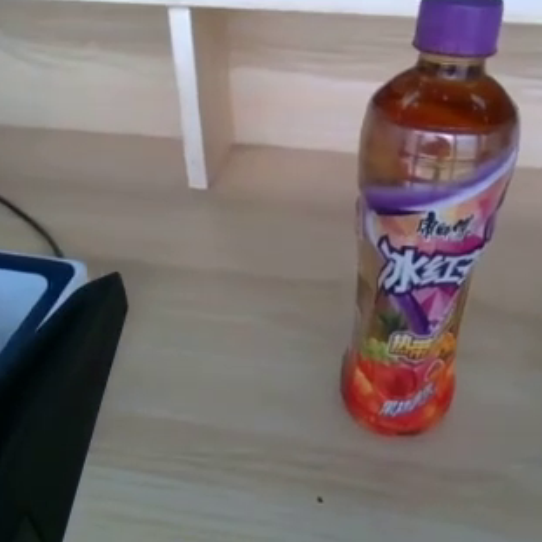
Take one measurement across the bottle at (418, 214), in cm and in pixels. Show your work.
Physical span ≈ 5.5 cm
Opposite edges: (357, 210), (496, 221)
Span in the image = √((496 - 357)² + (221 - 210)²) = 139 px
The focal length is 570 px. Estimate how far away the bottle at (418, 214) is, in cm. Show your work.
Distance from the camera = focal length · physical span / span in the image = 570 · 5.5 / 139 = 22.6 cm
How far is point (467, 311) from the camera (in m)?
0.405
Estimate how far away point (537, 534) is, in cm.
27.7
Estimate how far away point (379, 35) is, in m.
0.503
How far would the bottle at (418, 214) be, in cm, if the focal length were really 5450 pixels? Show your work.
Distance from the camera = focal length · physical span / span in the image = 5450 · 5.5 / 139 = 215.6 cm
